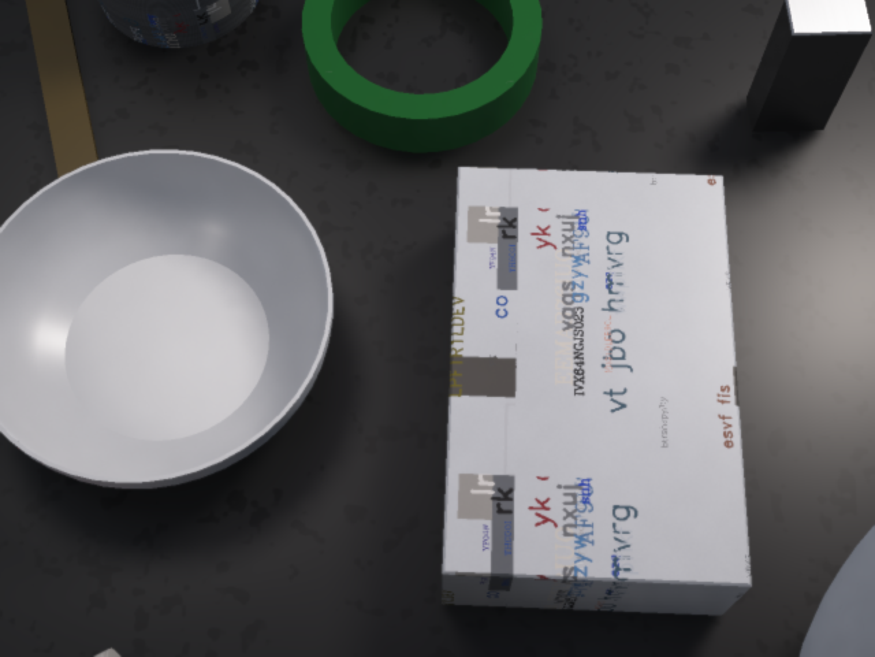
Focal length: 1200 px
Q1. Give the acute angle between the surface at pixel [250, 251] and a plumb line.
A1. 56°

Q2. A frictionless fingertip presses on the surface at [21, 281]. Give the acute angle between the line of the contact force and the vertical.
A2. 50°

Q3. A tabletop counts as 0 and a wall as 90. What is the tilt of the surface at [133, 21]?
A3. 86°

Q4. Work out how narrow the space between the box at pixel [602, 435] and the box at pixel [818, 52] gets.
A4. 56 mm

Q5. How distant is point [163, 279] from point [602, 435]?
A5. 186 mm

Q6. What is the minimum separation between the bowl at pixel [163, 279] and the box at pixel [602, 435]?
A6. 43 mm

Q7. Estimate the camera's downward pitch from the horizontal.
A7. 65°

